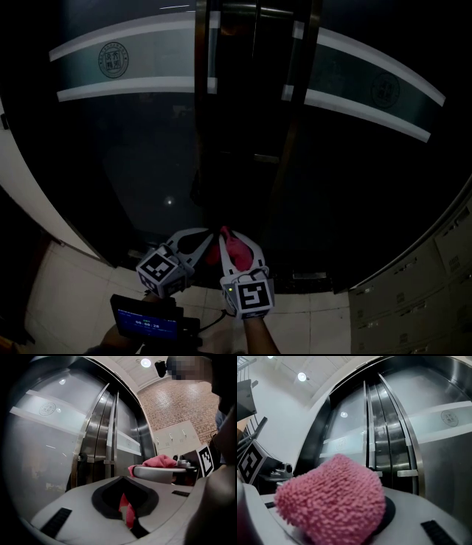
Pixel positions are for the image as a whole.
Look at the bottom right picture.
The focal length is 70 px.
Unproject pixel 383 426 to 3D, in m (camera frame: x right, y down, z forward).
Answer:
(0.199, -0.161, 0.458)

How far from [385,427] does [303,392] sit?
5.76m

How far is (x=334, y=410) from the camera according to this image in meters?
1.17

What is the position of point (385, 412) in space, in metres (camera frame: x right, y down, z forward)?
(0.244, -0.291, 0.487)

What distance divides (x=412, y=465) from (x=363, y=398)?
87.9 cm

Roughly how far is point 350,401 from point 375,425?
740 mm

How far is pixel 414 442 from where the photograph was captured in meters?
0.25

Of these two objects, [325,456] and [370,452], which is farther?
[325,456]

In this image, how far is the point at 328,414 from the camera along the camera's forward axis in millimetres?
1159

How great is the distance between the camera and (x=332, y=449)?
0.75m

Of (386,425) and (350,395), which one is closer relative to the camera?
(386,425)

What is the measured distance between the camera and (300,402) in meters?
3.12

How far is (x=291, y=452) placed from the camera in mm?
2646

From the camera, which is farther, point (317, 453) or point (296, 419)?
point (296, 419)

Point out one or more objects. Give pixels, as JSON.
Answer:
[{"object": "cloth", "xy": [331, 507]}]

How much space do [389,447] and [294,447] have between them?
153.54 inches

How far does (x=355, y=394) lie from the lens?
94.0cm

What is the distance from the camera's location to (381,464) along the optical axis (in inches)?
15.15
